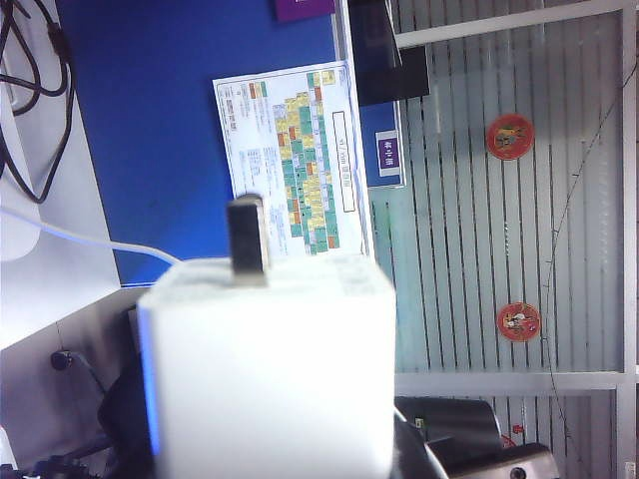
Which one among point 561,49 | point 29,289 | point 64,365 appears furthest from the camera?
point 561,49

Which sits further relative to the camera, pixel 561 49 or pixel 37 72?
pixel 561 49

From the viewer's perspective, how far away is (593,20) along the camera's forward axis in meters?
1.481

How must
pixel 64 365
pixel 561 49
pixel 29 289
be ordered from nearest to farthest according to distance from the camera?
pixel 29 289 → pixel 64 365 → pixel 561 49

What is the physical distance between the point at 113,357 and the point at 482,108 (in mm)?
1513

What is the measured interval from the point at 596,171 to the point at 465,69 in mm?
556

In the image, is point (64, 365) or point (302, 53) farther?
point (64, 365)

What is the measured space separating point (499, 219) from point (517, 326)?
1.277ft

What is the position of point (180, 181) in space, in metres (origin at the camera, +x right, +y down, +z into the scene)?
(-0.220, -0.088, 0.675)

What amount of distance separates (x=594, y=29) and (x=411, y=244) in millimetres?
922

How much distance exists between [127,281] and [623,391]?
63.84 inches

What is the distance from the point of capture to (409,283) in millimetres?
1681

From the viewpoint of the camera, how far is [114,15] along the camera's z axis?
62.8cm

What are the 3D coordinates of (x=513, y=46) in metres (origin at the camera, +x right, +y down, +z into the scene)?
(0.624, -0.653, 1.532)

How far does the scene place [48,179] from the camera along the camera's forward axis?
60.8cm

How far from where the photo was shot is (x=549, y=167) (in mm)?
1549

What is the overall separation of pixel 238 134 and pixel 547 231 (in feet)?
4.214

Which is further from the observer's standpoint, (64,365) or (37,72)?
(64,365)

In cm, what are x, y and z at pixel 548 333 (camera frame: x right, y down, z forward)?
(77.4, 32.8, 159.7)

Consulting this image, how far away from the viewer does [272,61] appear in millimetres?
619

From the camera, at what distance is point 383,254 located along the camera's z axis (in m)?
1.690

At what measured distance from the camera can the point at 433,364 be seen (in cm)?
169.2

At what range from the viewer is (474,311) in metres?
1.642
